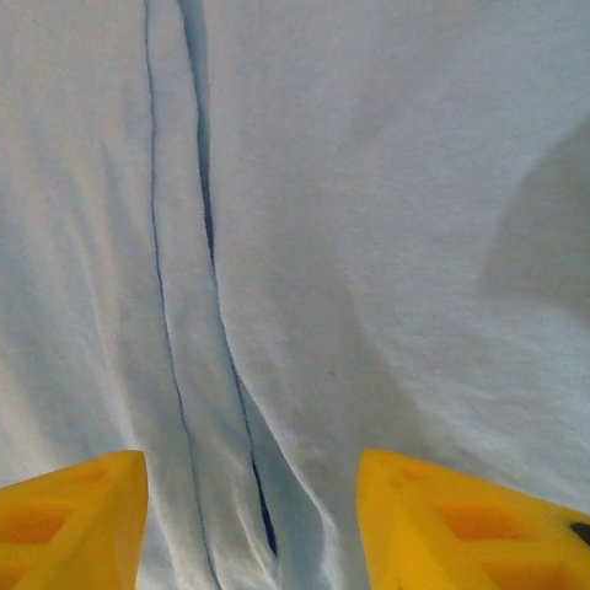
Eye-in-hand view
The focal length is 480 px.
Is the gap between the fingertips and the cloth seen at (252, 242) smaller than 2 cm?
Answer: No.
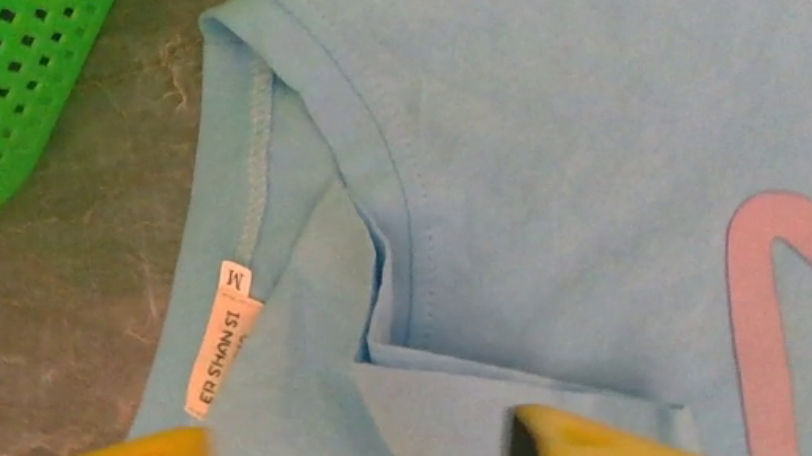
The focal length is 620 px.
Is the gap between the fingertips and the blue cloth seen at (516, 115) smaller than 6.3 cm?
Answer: No.
